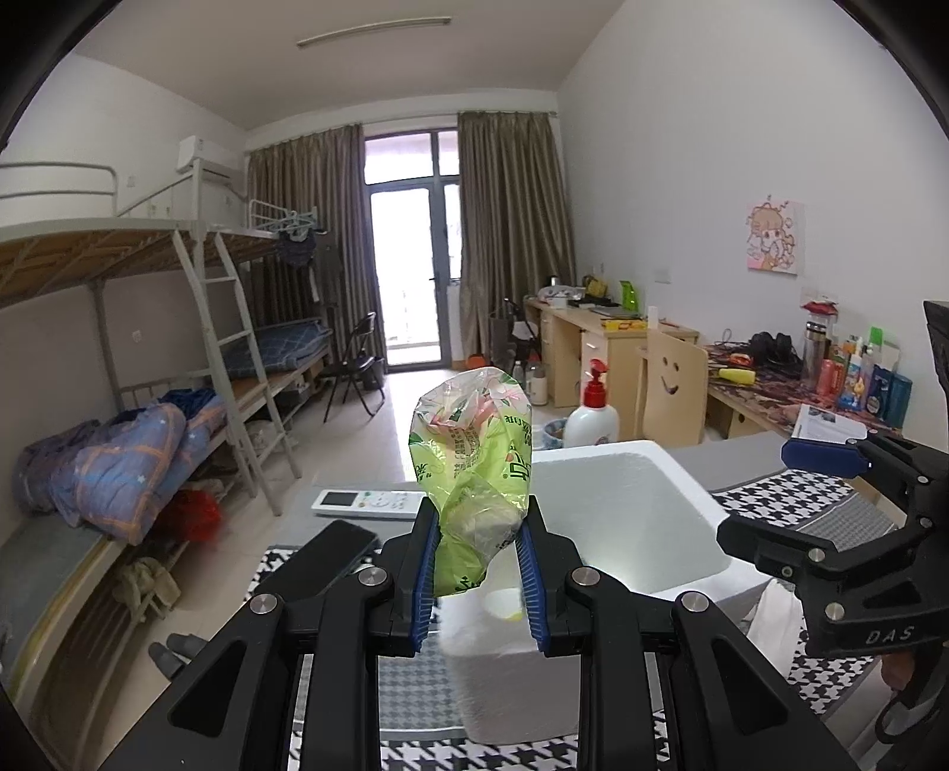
Q1. How wide do my fingers need to spread to hold the green-yellow bag? Reply in plain English.
A1. Roughly 35 millimetres.

Q2. Camera distance of the green-yellow bag? Reply in plain English.
A2. It's roughly 125 millimetres from the lens.

